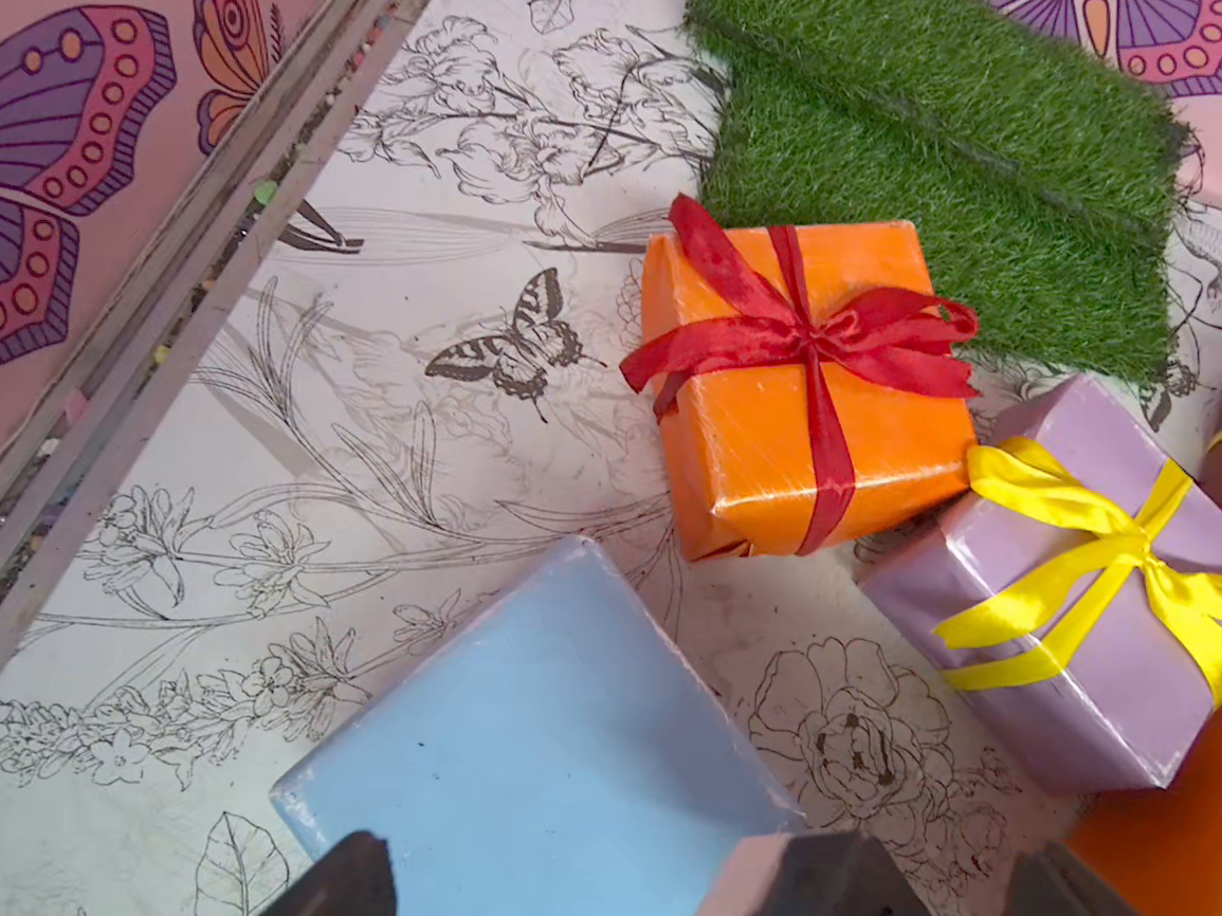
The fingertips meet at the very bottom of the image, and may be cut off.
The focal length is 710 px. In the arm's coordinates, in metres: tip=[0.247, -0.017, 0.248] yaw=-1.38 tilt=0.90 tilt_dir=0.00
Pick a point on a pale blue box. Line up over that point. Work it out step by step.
Pale blue box: pixel (541, 787)
Where the gripper would land: (599, 834)
Error right in the image ≈ -0.021 m
Error up in the image ≈ 0.014 m
Image right, in the arm's axes = (cos(yaw), sin(yaw)) = (cos(-1.38), sin(-1.38)) = (0.190, -0.982)
Image up, in the arm's axes = (-sin(yaw), cos(yaw)) = (0.982, 0.190)
Move = error right * image right + error up * image up = -0.021 * (0.190, -0.982) + 0.014 * (0.982, 0.190) = (0.010, 0.023) m
New position = tip + move = (0.247, -0.017) + (0.010, 0.023) = (0.257, 0.006) m
Distance to move = sqrt(0.010^2 + 0.023^2) = 0.025 m
Lined up before moving (within 0.02 m)? 0.025 >= 0.02, so no
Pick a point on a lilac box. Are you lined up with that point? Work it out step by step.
Lilac box: pixel (1075, 685)
Where the gripper would land: (599, 834)
Error right in the image ≈ 0.194 m
Error up in the image ≈ 0.050 m
Image right, in the arm's axes = (cos(yaw), sin(yaw)) = (cos(-1.38), sin(-1.38)) = (0.190, -0.982)
Image up, in the arm's axes = (-sin(yaw), cos(yaw)) = (0.982, 0.190)
Move = error right * image right + error up * image up = 0.194 * (0.190, -0.982) + 0.050 * (0.982, 0.190) = (0.086, -0.181) m
New position = tip + move = (0.247, -0.017) + (0.086, -0.181) = (0.333, -0.198) m
Distance to move = sqrt(0.086^2 + (-0.181)^2) = 0.200 m
Lined up (within 0.02 m)? 0.200 >= 0.02, so no
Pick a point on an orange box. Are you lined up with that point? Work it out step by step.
Orange box: pixel (781, 470)
Where the gripper would land: (599, 834)
Error right in the image ≈ 0.069 m
Error up in the image ≈ 0.130 m
Image right, in the arm's axes = (cos(yaw), sin(yaw)) = (cos(-1.38), sin(-1.38)) = (0.190, -0.982)
Image up, in the arm's axes = (-sin(yaw), cos(yaw)) = (0.982, 0.190)
Move = error right * image right + error up * image up = 0.069 * (0.190, -0.982) + 0.130 * (0.982, 0.190) = (0.141, -0.043) m
New position = tip + move = (0.247, -0.017) + (0.141, -0.043) = (0.388, -0.060) m
Distance to move = sqrt(0.141^2 + (-0.043)^2) = 0.147 m
Lined up (within 0.02 m)? 0.147 >= 0.02, so no
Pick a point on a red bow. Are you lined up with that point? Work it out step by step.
Red bow: pixel (809, 334)
Where the gripper would land: (599, 834)
Error right in the image ≈ 0.083 m
Error up in the image ≈ 0.191 m
Image right, in the arm's axes = (cos(yaw), sin(yaw)) = (cos(-1.38), sin(-1.38)) = (0.190, -0.982)
Image up, in the arm's axes = (-sin(yaw), cos(yaw)) = (0.982, 0.190)
Move = error right * image right + error up * image up = 0.083 * (0.190, -0.982) + 0.191 * (0.982, 0.190) = (0.203, -0.045) m
New position = tip + move = (0.247, -0.017) + (0.203, -0.045) = (0.450, -0.062) m
Distance to move = sqrt(0.203^2 + (-0.045)^2) = 0.208 m
Lined up (within 0.02 m)? 0.208 >= 0.02, so no
